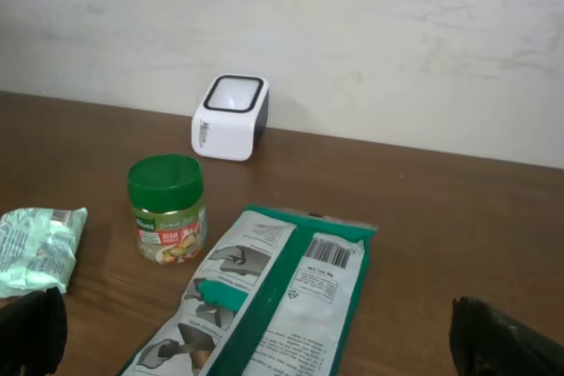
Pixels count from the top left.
Estimate the left/right move needed to align the gripper with the green package located at (24,263). (Unit: centimeters)
Answer:
18.3 to the left
How much left-right adjustment before the fingers are lined up with the jar located at (164,177) in centimeters?
Answer:
7.4 to the left
How far forward until the jaws are level with the green package located at (24,263) in centimeters?
Answer:
18.4
How far does the TCP still need to travel forward to reach the level of the jar located at (164,177) in centimeters?
Answer:
23.4
